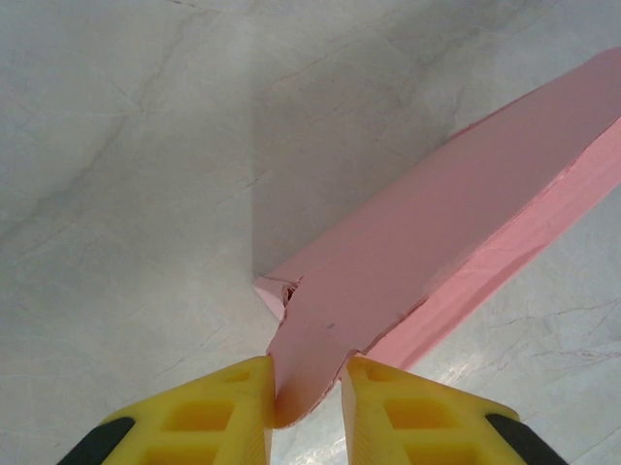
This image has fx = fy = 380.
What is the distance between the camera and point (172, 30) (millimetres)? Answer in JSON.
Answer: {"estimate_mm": 215}
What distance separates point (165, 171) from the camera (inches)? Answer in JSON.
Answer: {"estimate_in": 8.1}
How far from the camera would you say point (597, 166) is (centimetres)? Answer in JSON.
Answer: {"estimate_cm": 12.2}
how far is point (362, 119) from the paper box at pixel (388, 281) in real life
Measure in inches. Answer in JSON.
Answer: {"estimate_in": 6.5}
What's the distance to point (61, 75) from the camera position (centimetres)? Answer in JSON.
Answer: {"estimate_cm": 20.1}
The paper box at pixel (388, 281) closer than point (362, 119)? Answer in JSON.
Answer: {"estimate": true}
